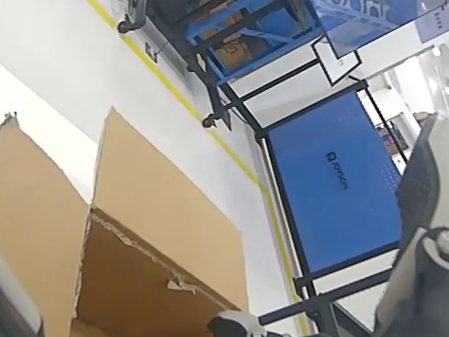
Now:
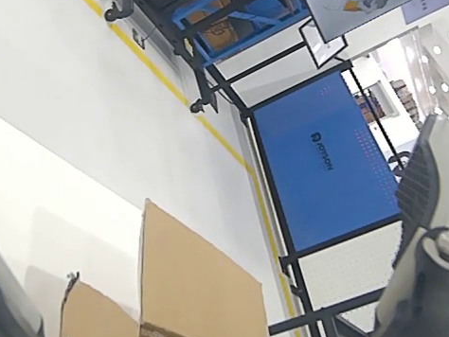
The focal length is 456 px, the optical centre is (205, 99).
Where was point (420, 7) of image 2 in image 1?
[435, 25]
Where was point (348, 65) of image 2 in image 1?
[363, 85]
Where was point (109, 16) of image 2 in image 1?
[122, 28]
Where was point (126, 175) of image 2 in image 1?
hidden
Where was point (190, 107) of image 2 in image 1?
[202, 121]
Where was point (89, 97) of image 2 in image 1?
[98, 101]
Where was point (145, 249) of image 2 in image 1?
[104, 146]
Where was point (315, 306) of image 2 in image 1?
hidden
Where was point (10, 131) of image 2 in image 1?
out of view
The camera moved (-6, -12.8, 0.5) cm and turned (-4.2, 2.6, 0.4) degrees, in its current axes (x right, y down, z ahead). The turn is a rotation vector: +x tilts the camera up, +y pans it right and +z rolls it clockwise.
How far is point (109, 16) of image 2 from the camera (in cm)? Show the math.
In image 1: (122, 28)
Lens distortion: small
Corrected for the turn = (122, 28) rotated by (4.2, -2.6, -0.4) degrees = (98, -7)
Parallax in y = -7 - 16 = -23 px
Pixels from centre = -7 - 99 = -106 px
Depth = (focal length × move down - pixels from centre × move ahead) / parallax = (456 × (-12.8) - (-106) × 0.5) / (-23) = (-5836.8 - (-53)) / (-23) = -5783.8 / (-23) = 251.5 cm
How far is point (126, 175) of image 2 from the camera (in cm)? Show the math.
In image 1: hidden, so can't triangulate
Depth ≈ 203.7 cm
